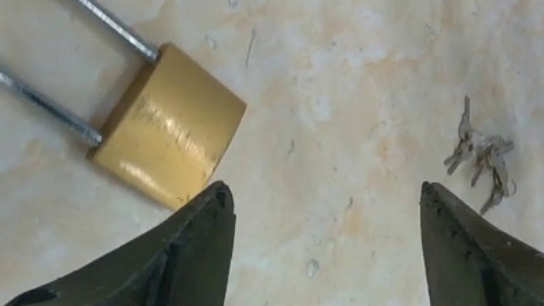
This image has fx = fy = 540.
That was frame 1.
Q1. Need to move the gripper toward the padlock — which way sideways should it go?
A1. left

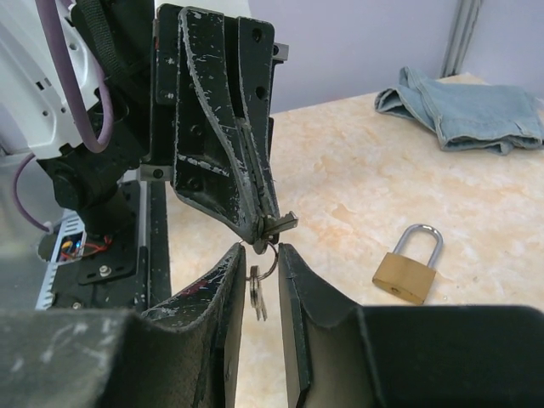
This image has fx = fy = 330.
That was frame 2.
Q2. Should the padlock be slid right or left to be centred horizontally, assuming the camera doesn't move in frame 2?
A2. left

